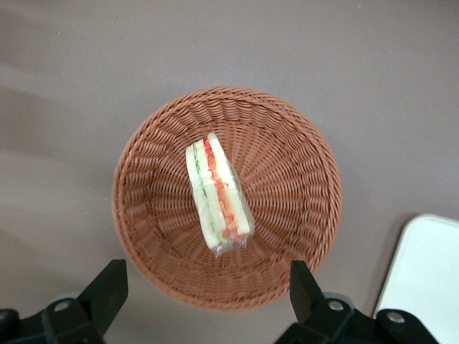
### the sandwich how wide
Use cm.
5.2 cm

### Of the sandwich and the tray, which one is farther from the camera?
The tray

### How far apart, point to point, are the sandwich seen at [217, 193] and the basket seen at [315, 215] (cm)?
15.2 cm

### depth of the basket
Use cm.
37.8 cm

